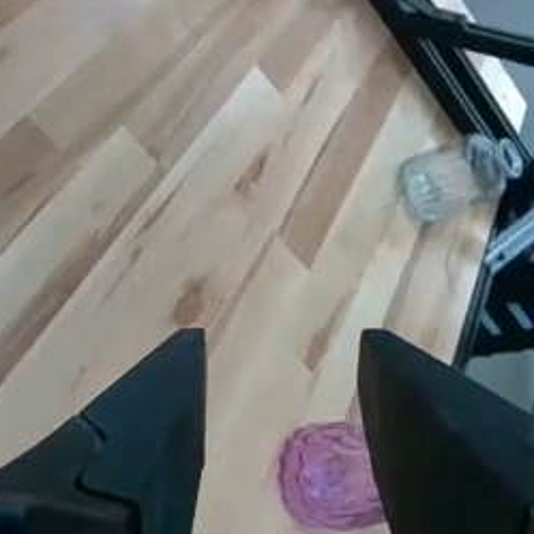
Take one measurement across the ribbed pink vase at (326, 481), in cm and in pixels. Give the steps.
True span: about 6.6 cm
Edges: (313, 426), (338, 528)
Span in the image = sqrt((338 - 313)^2 + (528 - 426)^2) = 105 px
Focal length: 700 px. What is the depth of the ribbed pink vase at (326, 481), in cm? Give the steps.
Distance from the camera = focal length * true span / span in the image = 700 * 6.6 / 105 = 44.0 cm
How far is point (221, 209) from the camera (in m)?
0.485
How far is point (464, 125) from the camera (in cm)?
75.1
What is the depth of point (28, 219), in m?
0.384
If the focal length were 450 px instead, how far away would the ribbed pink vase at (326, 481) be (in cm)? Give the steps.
Distance from the camera = focal length * true span / span in the image = 450 * 6.6 / 105 = 28.3 cm
